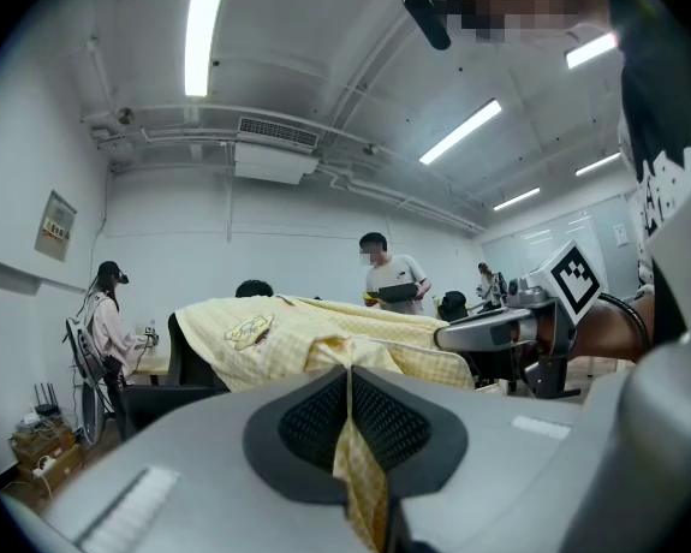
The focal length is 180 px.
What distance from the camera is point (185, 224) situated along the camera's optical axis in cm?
172.0

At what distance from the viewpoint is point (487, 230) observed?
14.787ft

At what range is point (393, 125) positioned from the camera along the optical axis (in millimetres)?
2171

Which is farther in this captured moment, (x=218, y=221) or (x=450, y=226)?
(x=450, y=226)

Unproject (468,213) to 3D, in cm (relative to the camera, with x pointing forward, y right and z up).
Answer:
(431.4, 340.2, 176.1)

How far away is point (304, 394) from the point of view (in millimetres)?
73

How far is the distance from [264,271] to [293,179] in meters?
1.294

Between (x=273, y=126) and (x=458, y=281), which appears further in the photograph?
(x=458, y=281)

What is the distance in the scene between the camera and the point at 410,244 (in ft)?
11.417

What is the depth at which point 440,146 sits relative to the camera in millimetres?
1813

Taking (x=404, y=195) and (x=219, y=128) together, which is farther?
(x=404, y=195)

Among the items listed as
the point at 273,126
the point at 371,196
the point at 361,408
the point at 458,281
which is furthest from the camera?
the point at 458,281

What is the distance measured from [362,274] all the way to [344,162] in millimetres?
1677

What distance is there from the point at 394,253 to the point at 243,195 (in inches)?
102.58

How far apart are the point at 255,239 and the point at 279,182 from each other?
3.193 ft

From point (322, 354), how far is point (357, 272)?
105.04 inches

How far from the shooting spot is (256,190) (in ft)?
7.262

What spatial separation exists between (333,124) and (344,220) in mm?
1395

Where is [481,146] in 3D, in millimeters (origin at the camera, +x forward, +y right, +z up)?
(2502, 2574, 2489)

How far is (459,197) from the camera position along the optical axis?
3922mm

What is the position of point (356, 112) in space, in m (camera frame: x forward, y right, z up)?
(1.941, 0.141, 2.214)

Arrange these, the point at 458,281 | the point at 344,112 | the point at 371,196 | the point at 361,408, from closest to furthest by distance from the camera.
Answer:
the point at 361,408 < the point at 344,112 < the point at 371,196 < the point at 458,281

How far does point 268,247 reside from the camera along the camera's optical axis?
7.205ft
